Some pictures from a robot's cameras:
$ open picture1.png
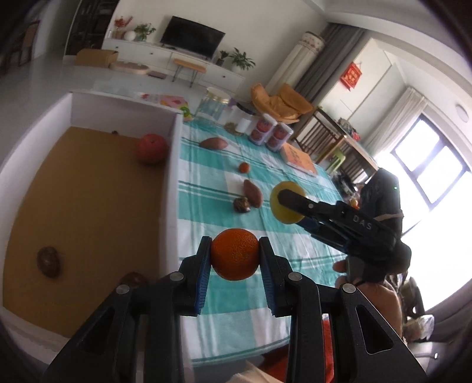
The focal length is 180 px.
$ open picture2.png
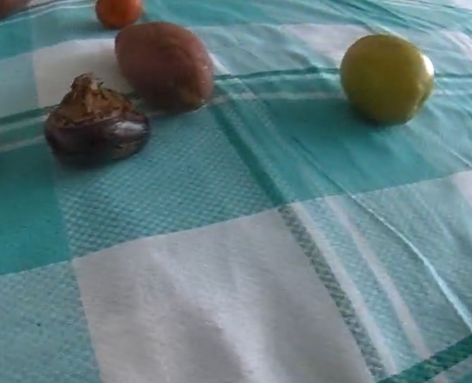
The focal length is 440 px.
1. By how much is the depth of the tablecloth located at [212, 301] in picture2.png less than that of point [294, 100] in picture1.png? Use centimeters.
205.1 centimetres
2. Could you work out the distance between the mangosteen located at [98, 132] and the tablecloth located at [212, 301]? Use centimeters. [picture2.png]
approximately 7.4 centimetres
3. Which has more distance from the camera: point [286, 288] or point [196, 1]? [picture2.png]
point [196, 1]
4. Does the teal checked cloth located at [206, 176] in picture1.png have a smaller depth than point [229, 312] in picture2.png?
no
